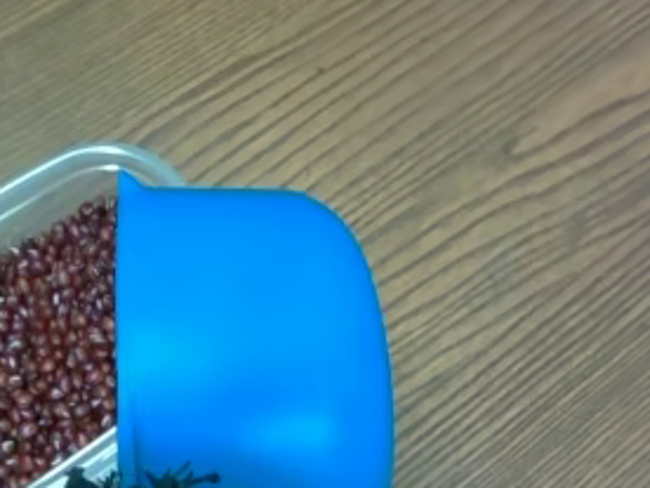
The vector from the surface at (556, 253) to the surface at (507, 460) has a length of 10.6 centimeters.
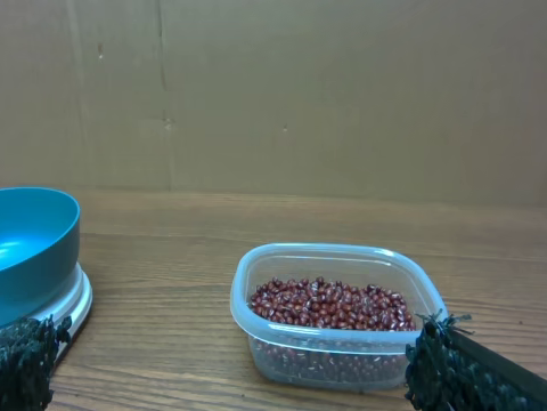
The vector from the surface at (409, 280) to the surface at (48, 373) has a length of 29.8 centimeters.
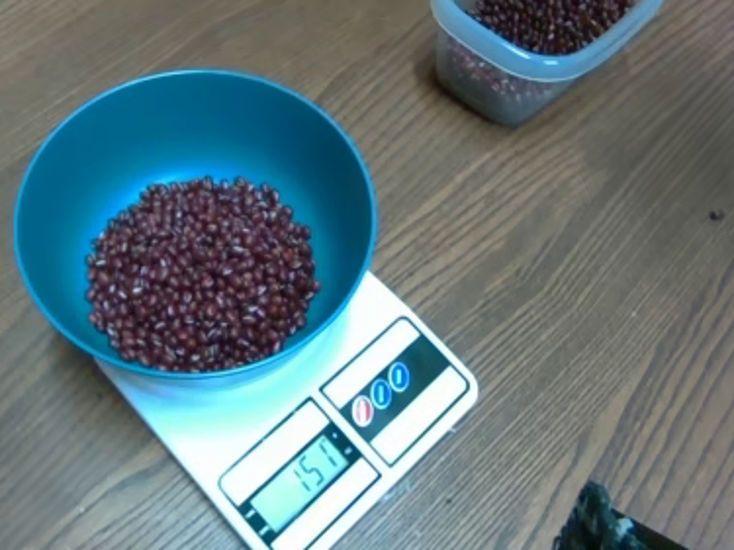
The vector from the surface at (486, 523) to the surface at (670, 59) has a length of 39.3 centimeters.
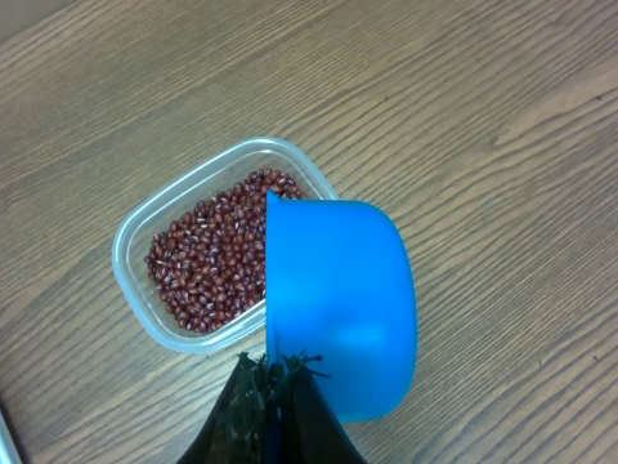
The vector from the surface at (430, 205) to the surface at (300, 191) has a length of 12.2 centimeters.
